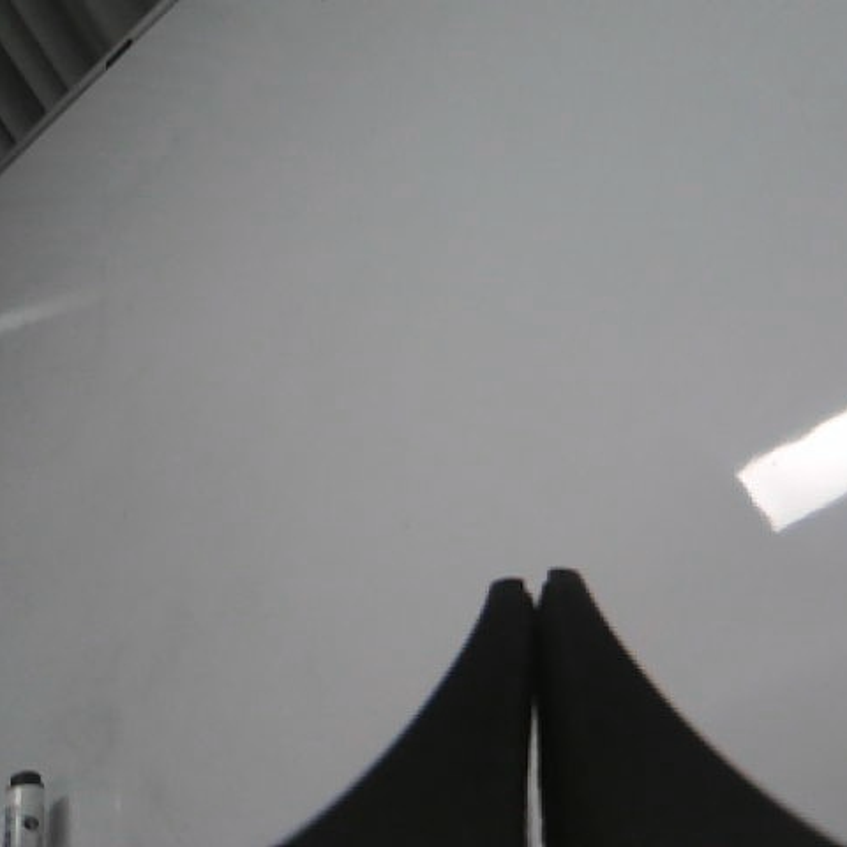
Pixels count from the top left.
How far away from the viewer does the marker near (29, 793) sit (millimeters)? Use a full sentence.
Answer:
In this image, the depth of the marker near (29, 793) is roughly 380 mm.
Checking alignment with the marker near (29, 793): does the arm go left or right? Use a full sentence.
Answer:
To center on the marker near (29, 793), the arm must translate left.
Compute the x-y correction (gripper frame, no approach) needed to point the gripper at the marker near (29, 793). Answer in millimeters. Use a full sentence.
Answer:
To line the gripper up with the marker near (29, 793) in its own frame, it should move 221 mm to the left and 221 mm down.
